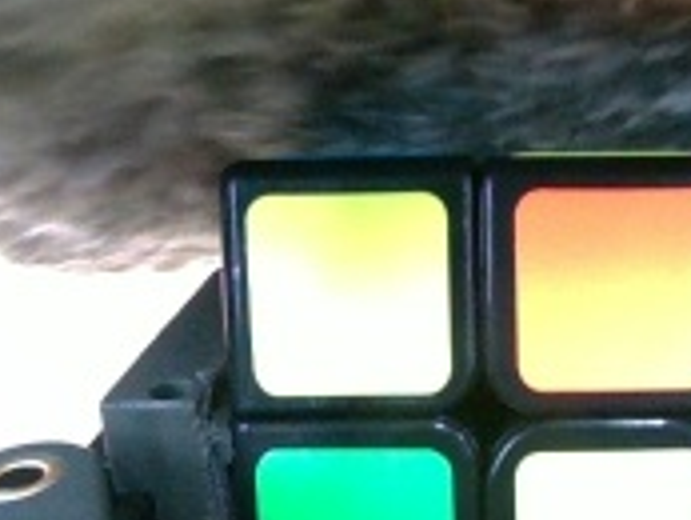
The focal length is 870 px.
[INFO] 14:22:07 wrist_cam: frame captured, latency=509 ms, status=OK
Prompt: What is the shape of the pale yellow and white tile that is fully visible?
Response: The tile is a square with rounded corners.

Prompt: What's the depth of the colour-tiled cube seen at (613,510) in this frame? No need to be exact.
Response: 7 cm.

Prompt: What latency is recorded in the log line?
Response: 509 ms

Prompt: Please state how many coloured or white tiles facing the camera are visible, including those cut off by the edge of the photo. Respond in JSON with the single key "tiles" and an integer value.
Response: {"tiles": 4}

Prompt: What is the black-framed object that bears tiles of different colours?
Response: A Rubik's cube

